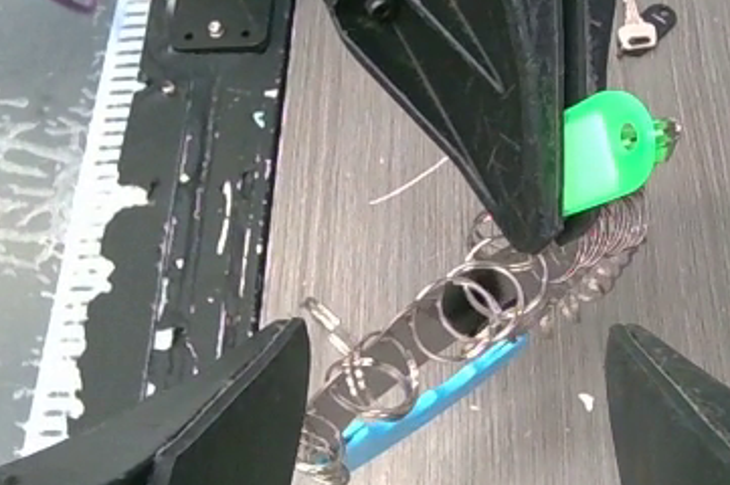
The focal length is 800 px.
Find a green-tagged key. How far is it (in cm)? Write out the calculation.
Position in the image: (613, 144)
Endpoints: (619, 196), (622, 91)
Apparent span = √((622 − 619)² + (196 − 91)²) = 105 px
Actual span ≈ 2.1 cm
Distance from the camera = focal length × actual span / apparent span = 800 × 2.1 / 105 = 16.0 cm
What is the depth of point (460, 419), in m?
0.45
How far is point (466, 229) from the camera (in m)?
0.49
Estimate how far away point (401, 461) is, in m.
0.44
